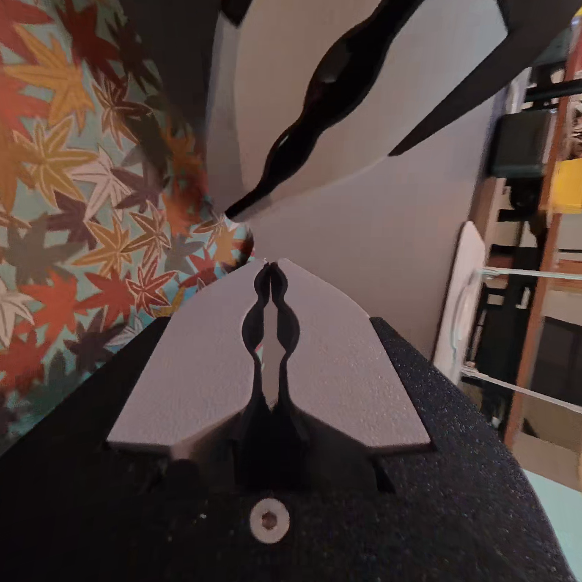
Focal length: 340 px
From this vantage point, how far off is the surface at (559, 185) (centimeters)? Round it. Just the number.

157

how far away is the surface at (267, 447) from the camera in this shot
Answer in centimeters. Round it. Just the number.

17

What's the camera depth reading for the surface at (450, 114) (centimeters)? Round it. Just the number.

10

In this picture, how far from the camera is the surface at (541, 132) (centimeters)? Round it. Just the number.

43

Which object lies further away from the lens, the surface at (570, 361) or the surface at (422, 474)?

surface at (570, 361)

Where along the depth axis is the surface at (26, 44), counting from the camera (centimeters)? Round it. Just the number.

7

